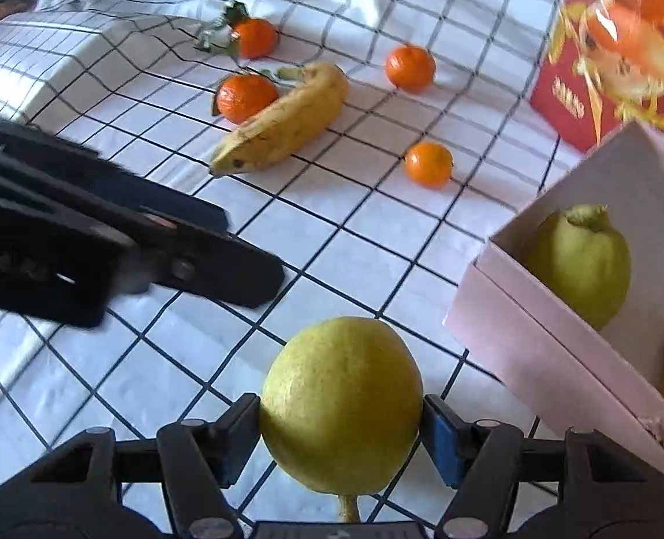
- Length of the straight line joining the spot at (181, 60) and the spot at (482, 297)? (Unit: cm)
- 38.0 centimeters.
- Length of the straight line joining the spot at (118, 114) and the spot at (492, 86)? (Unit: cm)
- 33.3 centimeters.
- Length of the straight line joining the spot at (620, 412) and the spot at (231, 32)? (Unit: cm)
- 41.9 centimeters.
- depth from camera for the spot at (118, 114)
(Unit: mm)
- 332 millimeters.
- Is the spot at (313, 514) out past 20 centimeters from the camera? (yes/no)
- No.
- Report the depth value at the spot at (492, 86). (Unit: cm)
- 34.6 centimeters.
